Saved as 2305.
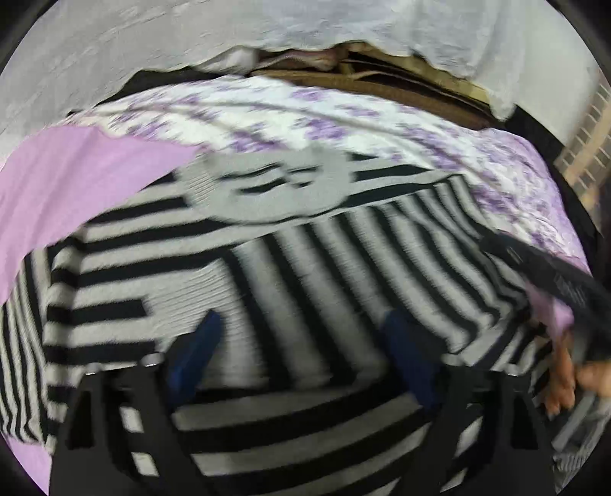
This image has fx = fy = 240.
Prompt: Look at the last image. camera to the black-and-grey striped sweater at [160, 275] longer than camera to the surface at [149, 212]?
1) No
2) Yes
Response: 1

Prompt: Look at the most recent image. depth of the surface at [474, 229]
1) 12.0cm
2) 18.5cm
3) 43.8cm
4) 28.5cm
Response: 2

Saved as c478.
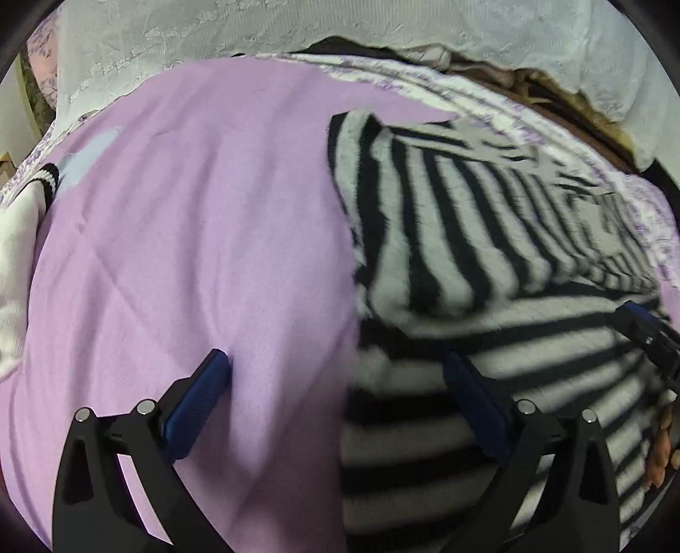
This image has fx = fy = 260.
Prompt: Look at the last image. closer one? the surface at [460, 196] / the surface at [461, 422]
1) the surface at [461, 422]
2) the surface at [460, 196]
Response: 1

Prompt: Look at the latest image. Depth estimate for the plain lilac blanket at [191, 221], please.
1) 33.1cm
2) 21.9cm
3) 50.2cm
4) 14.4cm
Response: 4

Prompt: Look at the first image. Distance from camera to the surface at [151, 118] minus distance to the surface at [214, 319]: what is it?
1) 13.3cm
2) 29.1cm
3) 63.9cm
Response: 1

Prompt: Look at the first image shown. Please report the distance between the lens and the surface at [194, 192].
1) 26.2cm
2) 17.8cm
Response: 2

